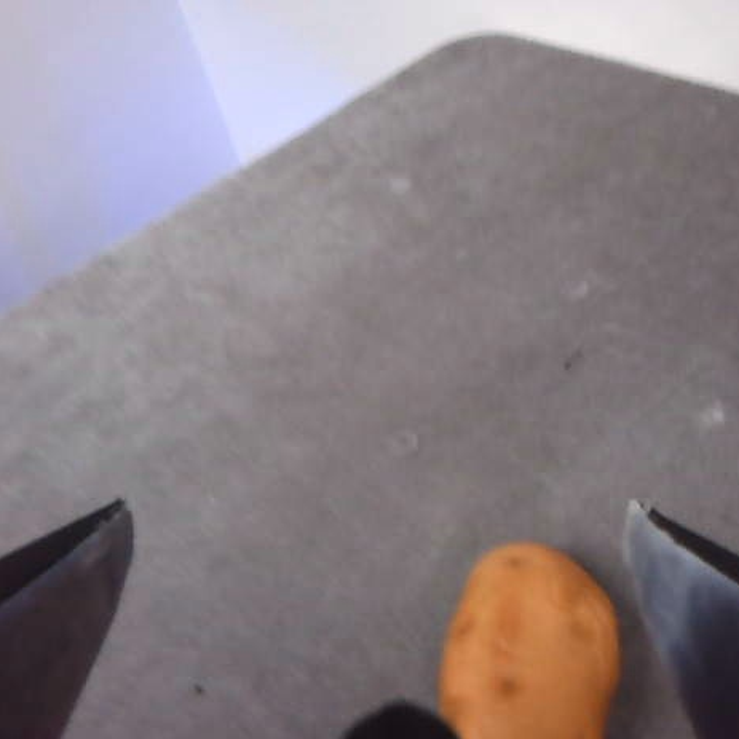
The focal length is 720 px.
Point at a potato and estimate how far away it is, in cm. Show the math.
Pixel: (532, 655)
Edge pixels: (442, 654), (620, 654)
Size in the image = 620 - 442 = 178 px
Actual size: about 6.3 cm
Depth = focal length * actual size / size in the image = 720 * 6.3 / 178 = 25.5 cm
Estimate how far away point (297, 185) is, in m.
0.56
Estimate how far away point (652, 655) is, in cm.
29.2
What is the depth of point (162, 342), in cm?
46.9
